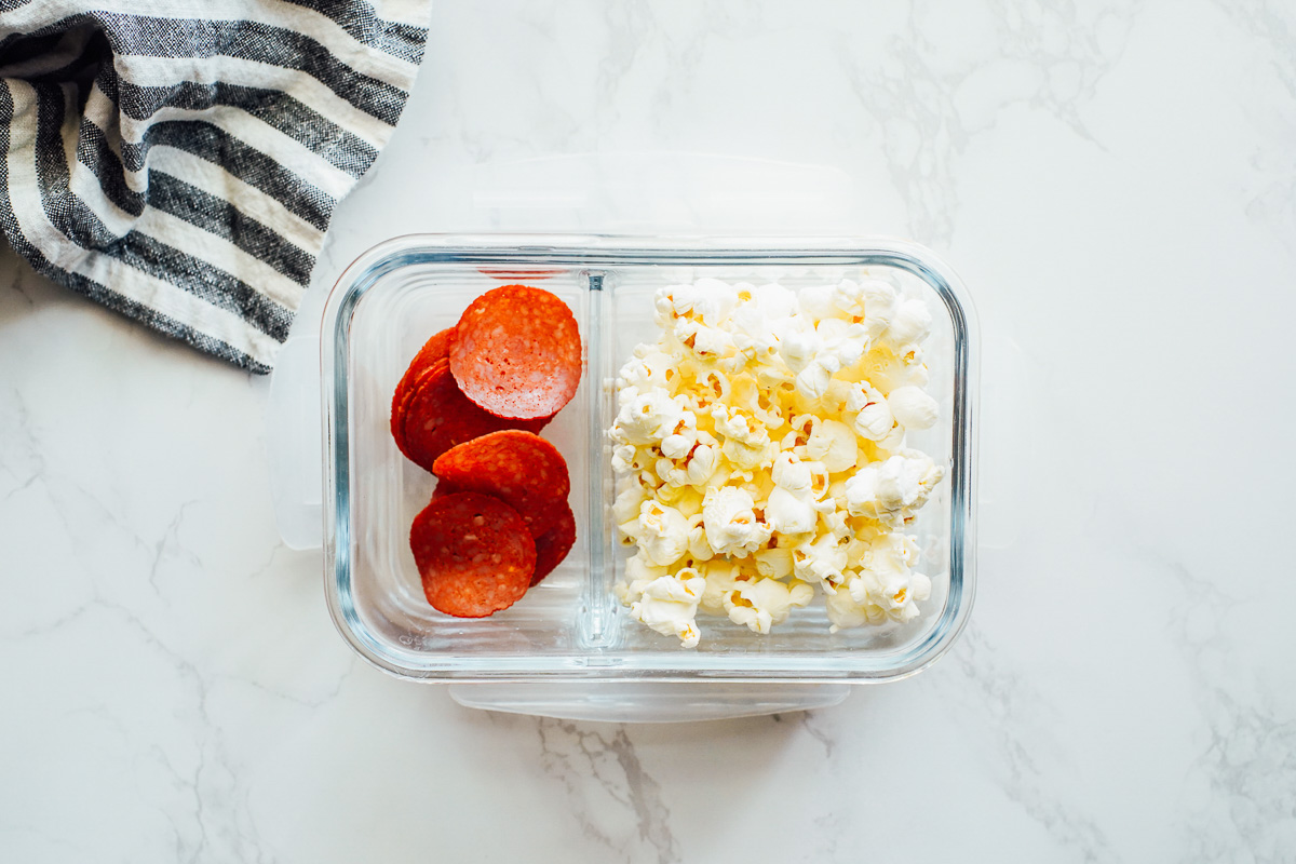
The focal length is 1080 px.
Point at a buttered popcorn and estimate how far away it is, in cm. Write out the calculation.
Position in the image: (772, 455)
Edges: (694, 644), (824, 286)
Apparent span = √((824 - 694)² + (644 - 286)²) = 381 px
Actual span ≈ 11.3 cm
Depth = focal length × actual span / apparent span = 1080 × 11.3 / 381 = 32.0 cm
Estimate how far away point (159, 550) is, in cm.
37.9
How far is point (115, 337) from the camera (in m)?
0.377
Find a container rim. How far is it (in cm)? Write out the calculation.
Position in the image: (647, 254)
Edges: (325, 430), (973, 467)
Apparent span = √((973 - 325)² + (467 - 430)²) = 649 px
Actual span ≈ 20.2 cm
Depth = focal length × actual span / apparent span = 1080 × 20.2 / 649 = 33.6 cm
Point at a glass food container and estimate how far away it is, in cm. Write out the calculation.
Position in the image: (581, 597)
Edges: (326, 453), (974, 525)
Apparent span = √((974 - 326)² + (525 - 453)²) = 652 px
Actual span ≈ 21.2 cm
Depth = focal length × actual span / apparent span = 1080 × 21.2 / 652 = 35.1 cm
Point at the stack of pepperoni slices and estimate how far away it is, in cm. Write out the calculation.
Position in the image: (490, 448)
Edges: (474, 617), (505, 285)
Apparent span = √((505 - 474)² + (617 - 285)²) = 333 px
Actual span ≈ 10.2 cm
Depth = focal length × actual span / apparent span = 1080 × 10.2 / 333 = 33.1 cm
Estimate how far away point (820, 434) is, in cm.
32.0
